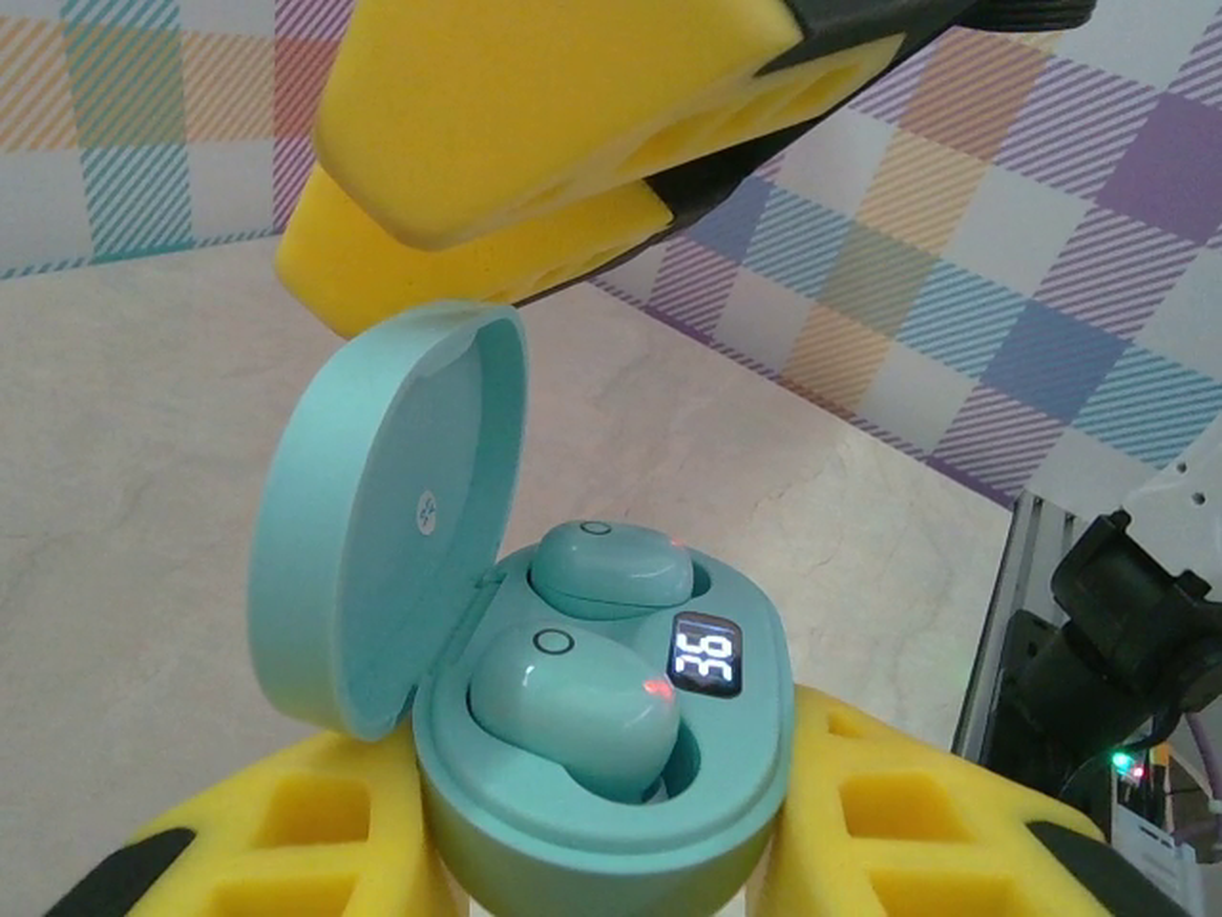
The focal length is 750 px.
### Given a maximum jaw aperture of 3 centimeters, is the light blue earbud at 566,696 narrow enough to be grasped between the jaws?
Yep

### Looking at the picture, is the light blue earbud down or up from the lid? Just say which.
Down

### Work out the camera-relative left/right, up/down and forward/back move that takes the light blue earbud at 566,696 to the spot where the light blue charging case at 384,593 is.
Left 1.8 centimeters, up 0.8 centimeters, forward 0.7 centimeters

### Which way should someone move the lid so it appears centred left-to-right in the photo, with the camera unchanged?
Right

